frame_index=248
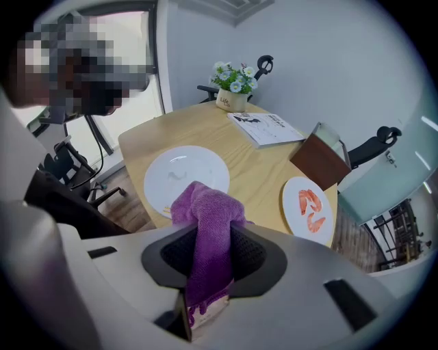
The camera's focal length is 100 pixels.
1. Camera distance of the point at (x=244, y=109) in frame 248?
383 millimeters
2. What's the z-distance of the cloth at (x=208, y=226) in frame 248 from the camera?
90 millimeters
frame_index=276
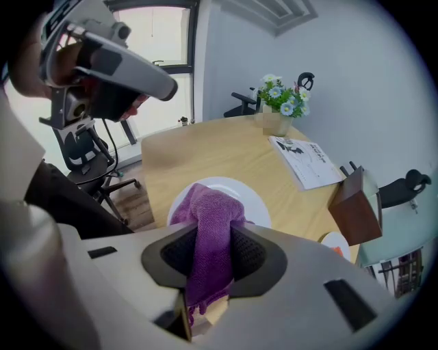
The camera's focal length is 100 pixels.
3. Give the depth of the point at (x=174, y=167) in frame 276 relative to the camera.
203 millimeters
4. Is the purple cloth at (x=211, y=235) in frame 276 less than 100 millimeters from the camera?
Yes
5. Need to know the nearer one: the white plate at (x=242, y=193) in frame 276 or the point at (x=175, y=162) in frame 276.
The white plate at (x=242, y=193) in frame 276
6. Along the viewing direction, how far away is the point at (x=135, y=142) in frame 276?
1209 millimeters
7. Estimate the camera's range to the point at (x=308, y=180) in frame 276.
200 millimeters
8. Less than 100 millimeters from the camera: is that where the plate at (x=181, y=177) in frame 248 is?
No
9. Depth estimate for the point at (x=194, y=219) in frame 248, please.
101 millimeters
